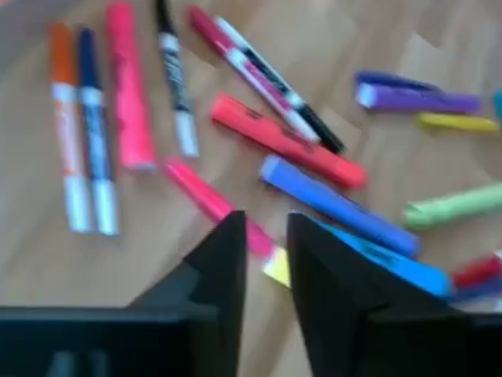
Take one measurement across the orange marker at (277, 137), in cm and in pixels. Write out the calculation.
Actual size: about 11.8 cm
Edge pixels: (214, 104), (363, 182)
Apparent size = sqrt((363 - 214)^2 + (182 - 104)^2) = 168 px
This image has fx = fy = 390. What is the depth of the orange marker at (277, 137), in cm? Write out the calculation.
Depth = focal length * actual size / apparent size = 390 * 11.8 / 168 = 27.4 cm
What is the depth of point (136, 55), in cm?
25.5
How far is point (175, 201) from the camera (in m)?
0.241
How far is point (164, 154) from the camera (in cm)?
24.9
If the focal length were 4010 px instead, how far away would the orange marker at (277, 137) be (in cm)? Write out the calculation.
Depth = focal length * actual size / apparent size = 4010 * 11.8 / 168 = 281.7 cm
